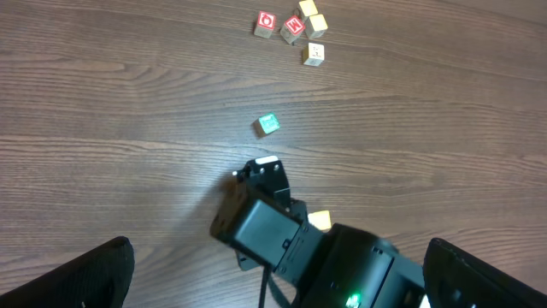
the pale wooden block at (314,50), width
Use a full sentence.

A gripper closing on the pale wooden block at (314,50) needs an opening of about 39 millimetres.

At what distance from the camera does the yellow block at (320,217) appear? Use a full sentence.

The image puts the yellow block at (320,217) at a depth of 465 millimetres.

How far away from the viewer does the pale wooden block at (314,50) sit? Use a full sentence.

From the lens, the pale wooden block at (314,50) is about 504 millimetres away.

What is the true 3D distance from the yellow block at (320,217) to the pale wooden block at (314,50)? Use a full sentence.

Measured point to point, the yellow block at (320,217) and the pale wooden block at (314,50) are 296 millimetres apart.

